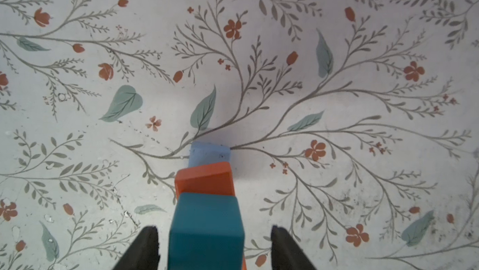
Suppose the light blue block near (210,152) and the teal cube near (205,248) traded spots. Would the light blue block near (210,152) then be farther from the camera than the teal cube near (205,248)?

no

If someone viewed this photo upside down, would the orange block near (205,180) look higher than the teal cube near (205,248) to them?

no

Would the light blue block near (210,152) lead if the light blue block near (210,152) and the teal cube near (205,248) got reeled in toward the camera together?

no

